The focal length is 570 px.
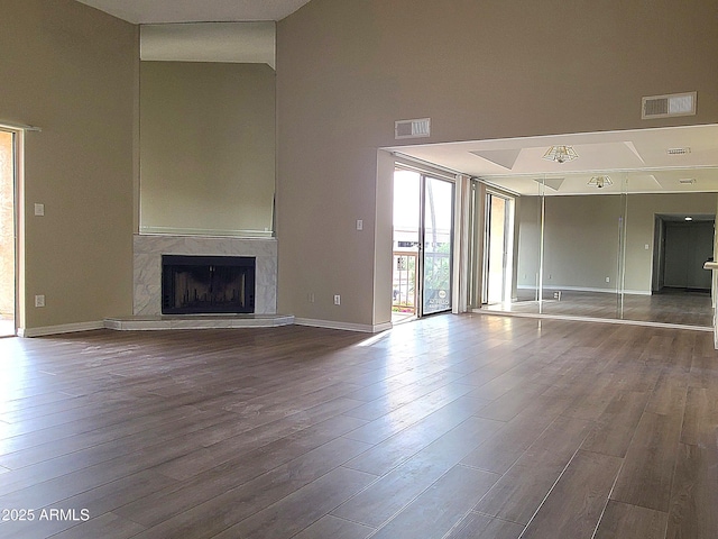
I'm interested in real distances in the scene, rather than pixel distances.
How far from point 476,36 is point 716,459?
4736mm

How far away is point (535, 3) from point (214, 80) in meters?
3.94

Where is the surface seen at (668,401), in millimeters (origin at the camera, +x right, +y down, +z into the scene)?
(2188, 933, 4051)

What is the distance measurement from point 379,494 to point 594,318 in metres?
6.94

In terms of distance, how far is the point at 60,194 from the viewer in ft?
20.6

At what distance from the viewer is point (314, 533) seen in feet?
6.89

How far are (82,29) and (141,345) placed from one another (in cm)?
367

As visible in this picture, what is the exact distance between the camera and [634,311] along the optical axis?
901 centimetres

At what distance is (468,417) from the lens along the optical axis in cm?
357

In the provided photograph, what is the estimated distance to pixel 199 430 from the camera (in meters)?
3.22

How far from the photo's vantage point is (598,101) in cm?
554

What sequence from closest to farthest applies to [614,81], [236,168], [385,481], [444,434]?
[385,481] → [444,434] → [614,81] → [236,168]

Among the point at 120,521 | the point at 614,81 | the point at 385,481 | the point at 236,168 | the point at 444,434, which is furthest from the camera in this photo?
the point at 236,168

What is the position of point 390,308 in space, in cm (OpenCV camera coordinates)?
(41, 49, 727)

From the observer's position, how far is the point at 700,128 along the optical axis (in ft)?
17.3

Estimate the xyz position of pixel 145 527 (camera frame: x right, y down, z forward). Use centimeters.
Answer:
(-79, 95, 212)

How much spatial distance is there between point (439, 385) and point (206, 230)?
13.6 ft

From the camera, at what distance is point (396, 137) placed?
659 cm

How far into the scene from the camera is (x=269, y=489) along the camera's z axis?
8.13 ft

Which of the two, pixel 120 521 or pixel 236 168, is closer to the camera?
pixel 120 521

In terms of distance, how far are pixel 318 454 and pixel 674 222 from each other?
9.58 meters

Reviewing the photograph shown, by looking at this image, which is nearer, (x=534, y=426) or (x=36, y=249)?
(x=534, y=426)

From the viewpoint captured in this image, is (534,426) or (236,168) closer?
(534,426)
